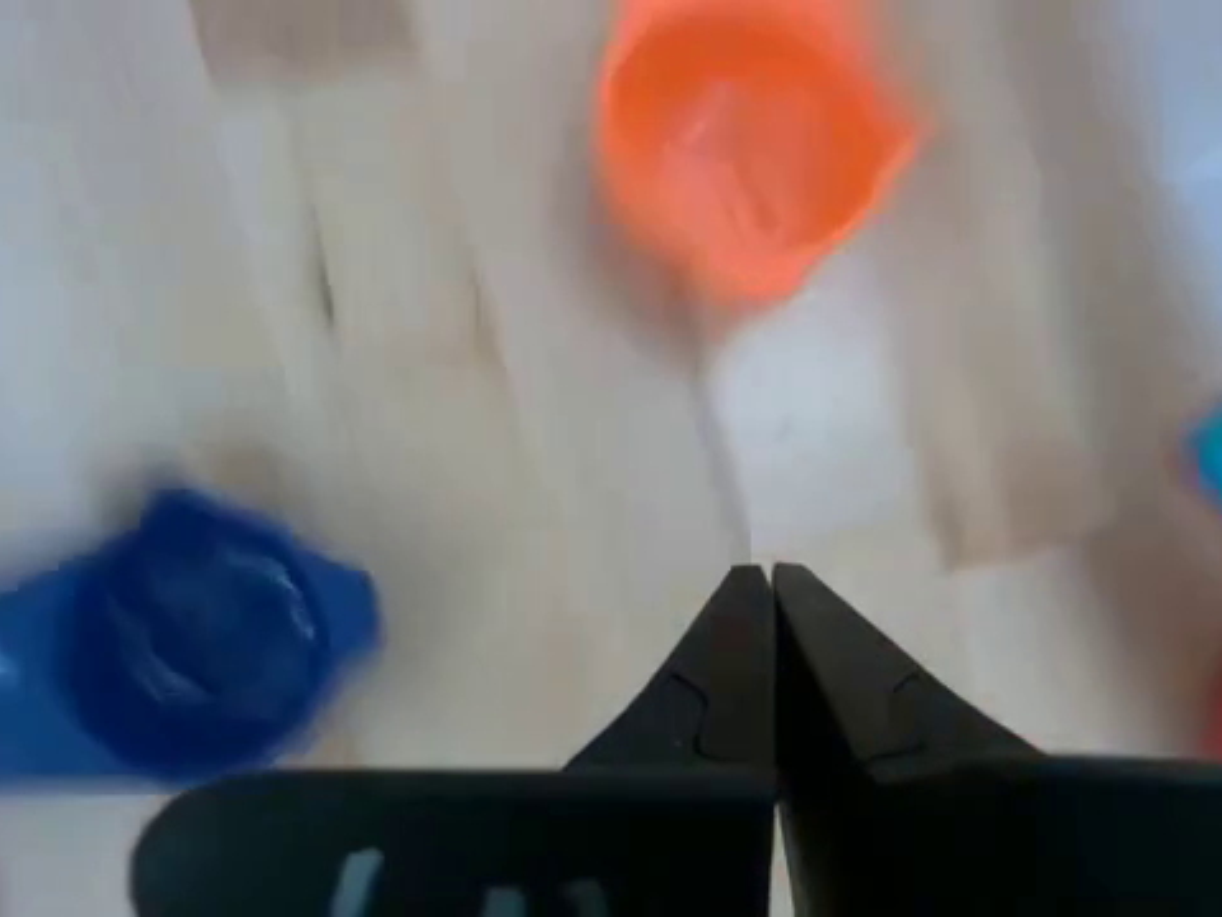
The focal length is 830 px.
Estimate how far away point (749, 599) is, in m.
0.09
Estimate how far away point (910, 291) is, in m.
0.19
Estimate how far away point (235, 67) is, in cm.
16.9
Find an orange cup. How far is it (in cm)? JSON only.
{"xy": [757, 131], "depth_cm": 18.1}
